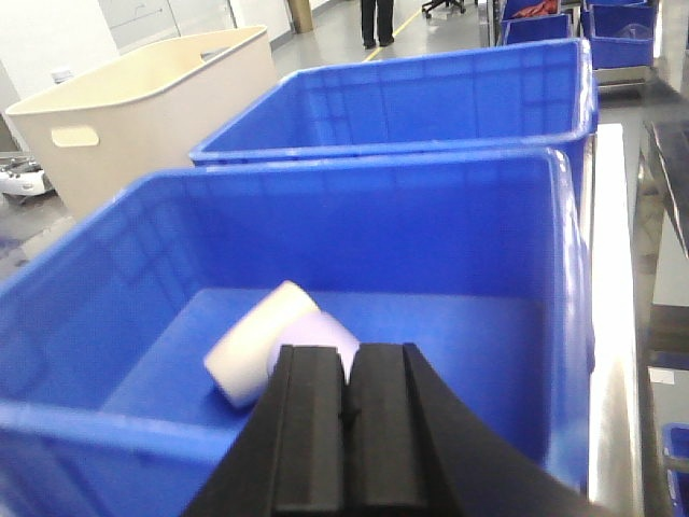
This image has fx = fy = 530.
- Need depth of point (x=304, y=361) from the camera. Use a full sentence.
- The distance between the lens and point (x=304, y=361) is 0.107 m.
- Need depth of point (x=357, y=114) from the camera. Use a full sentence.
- The distance between the lens and point (x=357, y=114) is 0.839 m.
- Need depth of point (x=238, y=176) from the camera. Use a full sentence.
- The distance between the lens and point (x=238, y=176) is 0.537 m.
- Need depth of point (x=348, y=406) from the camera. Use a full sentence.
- The distance between the lens and point (x=348, y=406) is 0.098 m.
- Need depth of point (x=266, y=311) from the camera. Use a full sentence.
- The distance between the lens and point (x=266, y=311) is 0.478 m.
